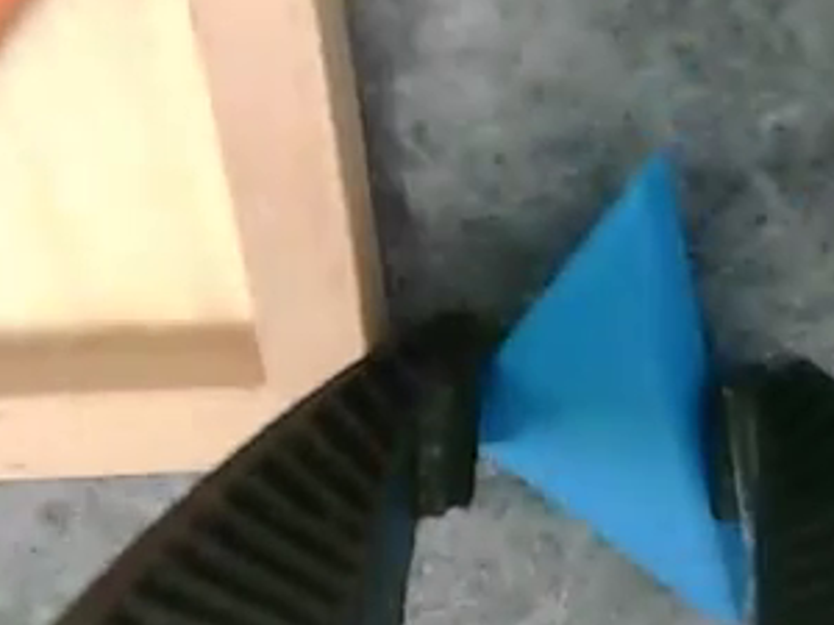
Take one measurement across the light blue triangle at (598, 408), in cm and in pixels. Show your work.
True span ≈ 2.2 cm
Endpoints: (480, 431), (712, 386)
Span in the image = √((712 - 480)² + (431 - 386)²) = 236 px
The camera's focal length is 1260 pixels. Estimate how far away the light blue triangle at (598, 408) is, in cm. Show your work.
Distance from the camera = focal length · true span / span in the image = 1260 · 2.2 / 236 = 11.7 cm
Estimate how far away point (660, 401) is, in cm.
11.4
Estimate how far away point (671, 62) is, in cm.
11.1
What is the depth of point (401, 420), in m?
0.11
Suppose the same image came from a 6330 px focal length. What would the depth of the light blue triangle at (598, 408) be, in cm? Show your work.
Distance from the camera = focal length · true span / span in the image = 6330 · 2.2 / 236 = 59.0 cm
